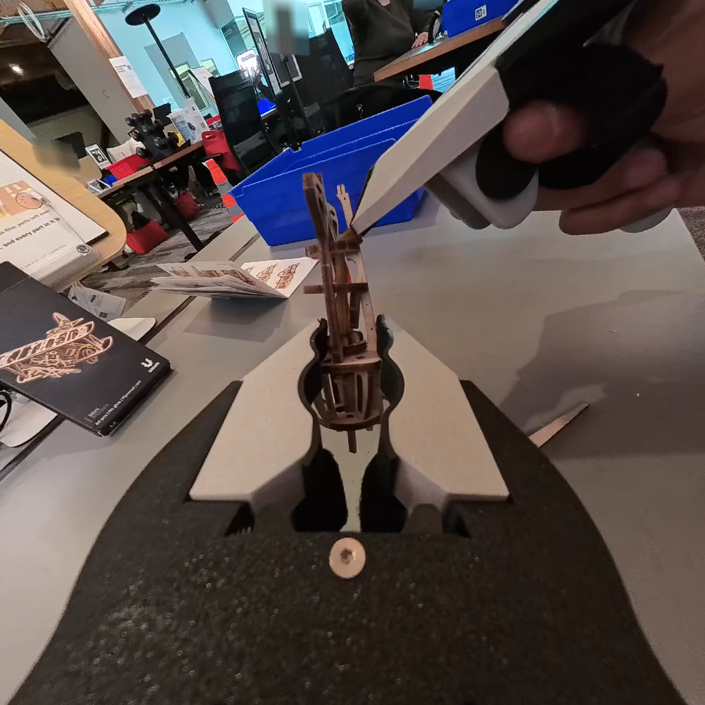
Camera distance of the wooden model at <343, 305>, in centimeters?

The wooden model at <343, 305> sits about 12.4 centimeters away.

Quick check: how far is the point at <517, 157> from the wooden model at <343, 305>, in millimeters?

About 85 millimeters.

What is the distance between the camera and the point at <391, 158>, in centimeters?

11.1 centimeters or so.

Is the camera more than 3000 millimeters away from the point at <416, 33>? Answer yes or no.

No.

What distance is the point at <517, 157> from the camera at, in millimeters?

About 110 millimeters.

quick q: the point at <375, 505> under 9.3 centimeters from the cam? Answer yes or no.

No.

